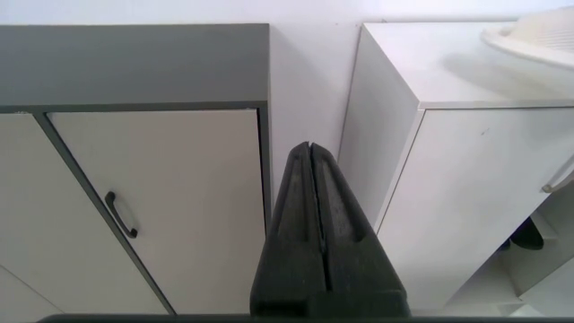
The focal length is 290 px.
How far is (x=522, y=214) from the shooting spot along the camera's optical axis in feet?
1.579

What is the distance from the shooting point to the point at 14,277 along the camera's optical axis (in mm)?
610

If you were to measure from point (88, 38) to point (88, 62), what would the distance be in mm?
102

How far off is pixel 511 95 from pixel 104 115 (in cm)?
46.5

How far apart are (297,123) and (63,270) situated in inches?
22.54

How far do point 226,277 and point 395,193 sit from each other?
38.7cm

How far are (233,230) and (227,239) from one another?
32 millimetres

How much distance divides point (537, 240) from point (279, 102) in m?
0.682

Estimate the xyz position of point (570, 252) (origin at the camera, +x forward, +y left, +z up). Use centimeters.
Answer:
(66.5, -65.2, -19.8)

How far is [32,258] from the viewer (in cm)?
55.6

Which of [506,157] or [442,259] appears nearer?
[506,157]

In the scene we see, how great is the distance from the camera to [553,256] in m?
0.706

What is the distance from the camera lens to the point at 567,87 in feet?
1.155

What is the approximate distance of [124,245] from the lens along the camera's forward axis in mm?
519

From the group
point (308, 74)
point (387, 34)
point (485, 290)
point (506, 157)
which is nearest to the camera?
point (506, 157)

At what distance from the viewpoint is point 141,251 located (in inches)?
21.14

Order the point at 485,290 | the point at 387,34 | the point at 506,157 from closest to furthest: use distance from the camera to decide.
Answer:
the point at 506,157
the point at 387,34
the point at 485,290

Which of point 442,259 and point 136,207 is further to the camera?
point 442,259

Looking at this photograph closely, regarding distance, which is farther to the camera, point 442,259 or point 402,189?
point 442,259

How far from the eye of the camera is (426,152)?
1.223ft

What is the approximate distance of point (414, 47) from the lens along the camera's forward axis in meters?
0.445

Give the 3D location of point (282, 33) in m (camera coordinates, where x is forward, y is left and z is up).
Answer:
(0.549, 0.002, 0.246)

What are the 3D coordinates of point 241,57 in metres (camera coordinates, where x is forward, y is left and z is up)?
(0.412, 0.059, 0.150)
